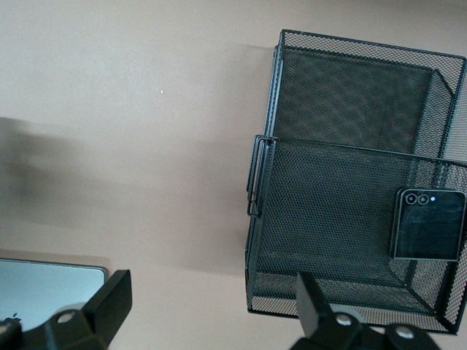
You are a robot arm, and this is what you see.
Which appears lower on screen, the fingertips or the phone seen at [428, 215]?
The fingertips
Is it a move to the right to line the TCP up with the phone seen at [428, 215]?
Yes
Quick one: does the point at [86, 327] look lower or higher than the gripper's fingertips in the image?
Lower
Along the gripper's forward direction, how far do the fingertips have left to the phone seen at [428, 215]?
14.6 cm
